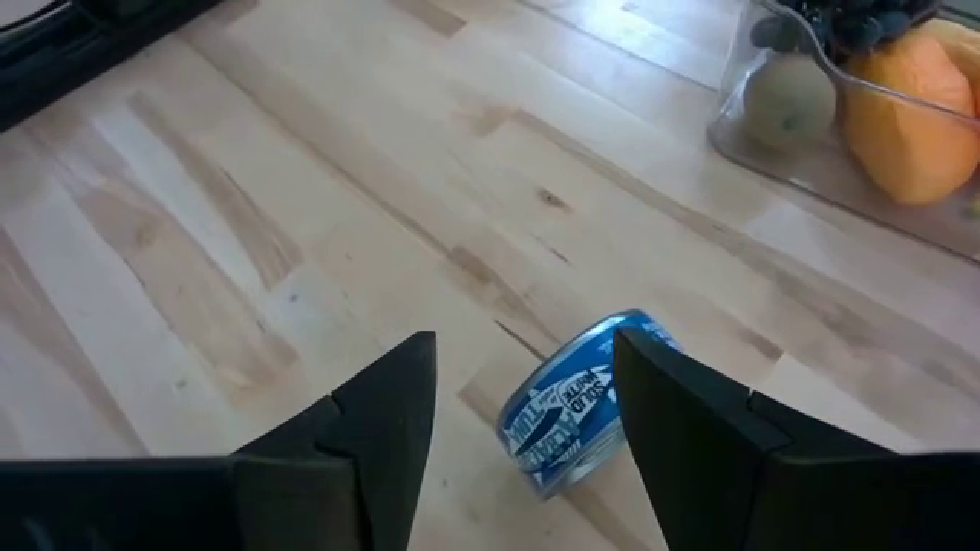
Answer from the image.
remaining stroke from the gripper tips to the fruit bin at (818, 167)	206mm
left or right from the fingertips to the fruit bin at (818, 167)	right
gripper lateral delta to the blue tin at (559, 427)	right 15mm
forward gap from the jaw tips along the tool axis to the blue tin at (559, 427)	48mm
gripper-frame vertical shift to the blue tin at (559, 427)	down 57mm
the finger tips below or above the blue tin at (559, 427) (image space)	above
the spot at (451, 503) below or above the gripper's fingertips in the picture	below
